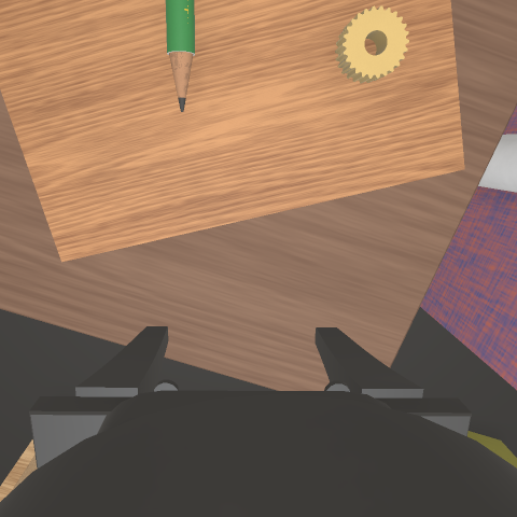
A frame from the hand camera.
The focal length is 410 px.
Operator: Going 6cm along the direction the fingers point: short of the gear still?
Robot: yes
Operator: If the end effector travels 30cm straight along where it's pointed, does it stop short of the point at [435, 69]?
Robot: no
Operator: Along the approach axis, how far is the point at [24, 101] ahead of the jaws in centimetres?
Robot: 16.9cm
